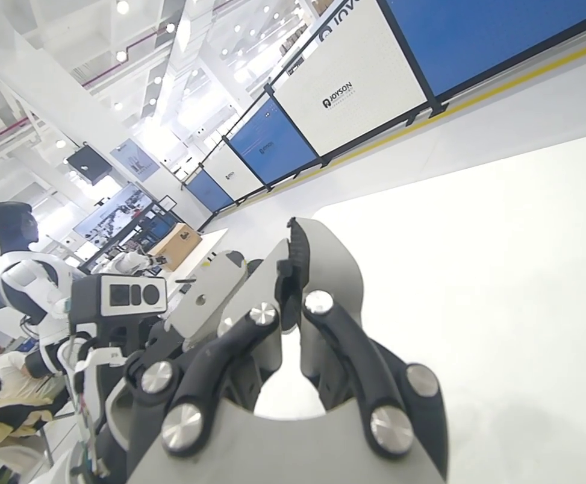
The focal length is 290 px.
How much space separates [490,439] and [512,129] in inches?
70.24

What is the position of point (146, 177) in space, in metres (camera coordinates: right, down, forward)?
(-2.762, -1.243, 5.268)

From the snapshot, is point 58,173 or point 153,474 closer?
point 153,474

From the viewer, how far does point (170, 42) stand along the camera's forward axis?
542.0cm

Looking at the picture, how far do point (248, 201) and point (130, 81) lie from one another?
3.531m

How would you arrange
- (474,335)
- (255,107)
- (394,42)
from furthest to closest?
1. (255,107)
2. (394,42)
3. (474,335)

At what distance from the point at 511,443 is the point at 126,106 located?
6812 millimetres

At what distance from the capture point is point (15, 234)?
53.77 inches

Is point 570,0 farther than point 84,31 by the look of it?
No

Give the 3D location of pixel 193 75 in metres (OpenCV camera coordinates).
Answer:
(-1.970, -3.389, 5.562)

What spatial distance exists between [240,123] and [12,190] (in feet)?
15.061

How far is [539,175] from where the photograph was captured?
339 mm

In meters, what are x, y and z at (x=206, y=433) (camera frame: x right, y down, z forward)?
(-0.020, 0.045, 0.063)

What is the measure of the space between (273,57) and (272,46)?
0.666ft

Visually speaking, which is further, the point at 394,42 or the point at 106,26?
the point at 106,26

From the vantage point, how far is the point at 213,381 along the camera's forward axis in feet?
0.239

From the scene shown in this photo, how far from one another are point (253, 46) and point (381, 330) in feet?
21.766

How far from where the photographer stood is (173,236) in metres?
1.770

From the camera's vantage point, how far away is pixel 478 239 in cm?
33.7

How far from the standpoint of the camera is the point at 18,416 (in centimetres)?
217.5

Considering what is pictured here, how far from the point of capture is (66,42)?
185.53 inches

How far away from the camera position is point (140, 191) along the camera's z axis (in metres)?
5.062

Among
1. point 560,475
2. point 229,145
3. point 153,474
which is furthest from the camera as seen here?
point 229,145
